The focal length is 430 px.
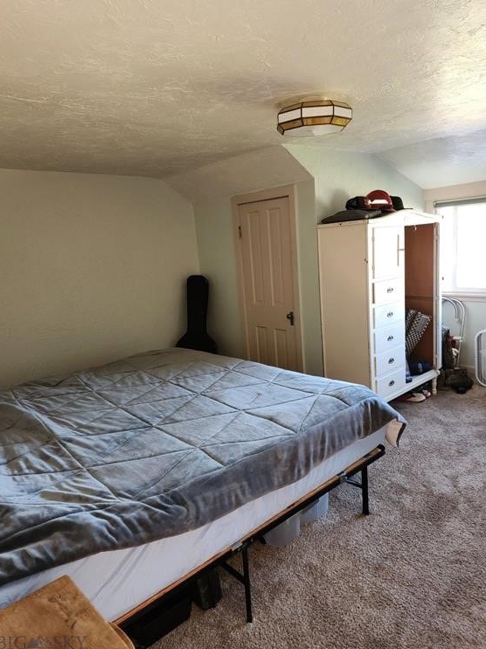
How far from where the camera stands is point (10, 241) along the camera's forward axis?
124 inches

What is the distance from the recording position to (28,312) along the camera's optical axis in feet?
10.7

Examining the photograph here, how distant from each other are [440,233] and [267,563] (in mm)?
3170

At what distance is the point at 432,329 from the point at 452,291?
77 cm

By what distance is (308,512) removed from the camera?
7.52 feet

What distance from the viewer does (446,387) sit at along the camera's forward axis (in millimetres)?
4163

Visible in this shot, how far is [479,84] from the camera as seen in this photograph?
2072mm

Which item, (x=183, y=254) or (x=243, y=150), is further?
(x=183, y=254)

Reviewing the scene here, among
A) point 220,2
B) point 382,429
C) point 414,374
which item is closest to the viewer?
point 220,2

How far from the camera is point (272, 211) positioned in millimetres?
3592

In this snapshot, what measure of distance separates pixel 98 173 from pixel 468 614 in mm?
3636

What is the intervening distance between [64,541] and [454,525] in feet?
6.34

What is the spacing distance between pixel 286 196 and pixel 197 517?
2617mm

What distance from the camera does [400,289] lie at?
348 cm

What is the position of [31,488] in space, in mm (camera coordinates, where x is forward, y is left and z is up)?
(1628, 798, -618)

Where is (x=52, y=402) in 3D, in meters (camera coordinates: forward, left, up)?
(2.55, 1.12, -0.46)

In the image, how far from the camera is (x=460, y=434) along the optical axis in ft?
10.6

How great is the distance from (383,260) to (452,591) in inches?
84.2

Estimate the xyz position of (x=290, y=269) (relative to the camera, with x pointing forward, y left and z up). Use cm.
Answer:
(358, -39, 45)

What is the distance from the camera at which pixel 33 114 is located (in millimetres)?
2032

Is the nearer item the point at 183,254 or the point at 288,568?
the point at 288,568

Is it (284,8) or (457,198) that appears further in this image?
(457,198)

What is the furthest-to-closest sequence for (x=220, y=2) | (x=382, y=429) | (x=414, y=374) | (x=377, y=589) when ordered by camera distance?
1. (x=414, y=374)
2. (x=382, y=429)
3. (x=377, y=589)
4. (x=220, y=2)
